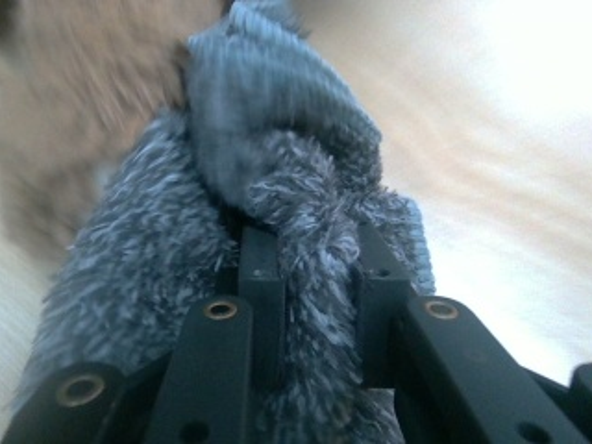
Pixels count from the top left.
estimated depth of point [271, 226]: 91mm
depth at point [568, 71]: 180mm
nearer the camera, point [467, 76] or point [400, 313]: Point [400, 313]
camera range to point [324, 137]: 107mm
depth separation point [276, 143] to point [557, 172]: 69mm
